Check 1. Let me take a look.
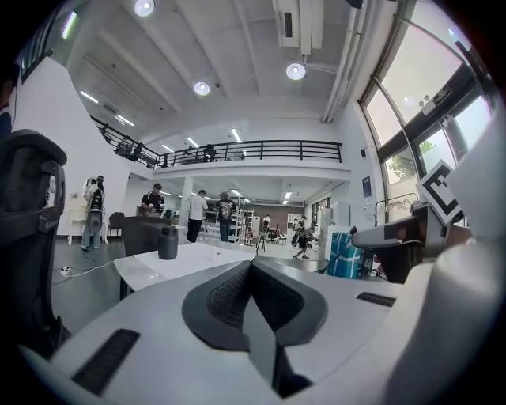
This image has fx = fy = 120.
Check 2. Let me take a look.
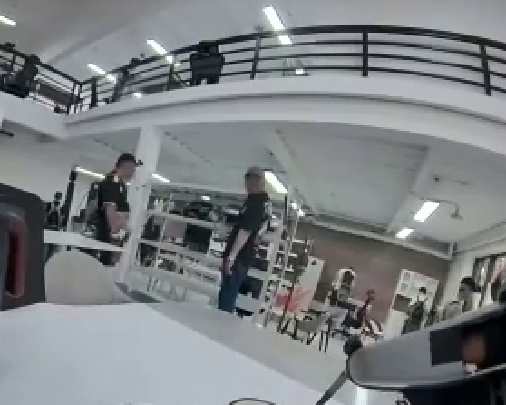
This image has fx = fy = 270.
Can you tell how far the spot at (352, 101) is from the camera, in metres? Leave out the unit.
2.77
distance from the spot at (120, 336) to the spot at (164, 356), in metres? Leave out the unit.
0.09
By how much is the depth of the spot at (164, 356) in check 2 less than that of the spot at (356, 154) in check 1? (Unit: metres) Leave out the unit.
2.05
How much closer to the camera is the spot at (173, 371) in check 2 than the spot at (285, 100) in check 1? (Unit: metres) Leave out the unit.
3.28
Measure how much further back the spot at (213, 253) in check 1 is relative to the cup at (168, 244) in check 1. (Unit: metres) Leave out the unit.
0.12
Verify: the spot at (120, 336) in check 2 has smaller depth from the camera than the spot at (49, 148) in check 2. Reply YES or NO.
YES
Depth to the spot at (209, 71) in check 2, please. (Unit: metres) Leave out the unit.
3.81
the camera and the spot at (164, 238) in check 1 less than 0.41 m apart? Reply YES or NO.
NO
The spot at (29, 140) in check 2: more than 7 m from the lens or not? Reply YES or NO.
NO
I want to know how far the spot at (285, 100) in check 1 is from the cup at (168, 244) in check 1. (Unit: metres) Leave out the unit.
5.48
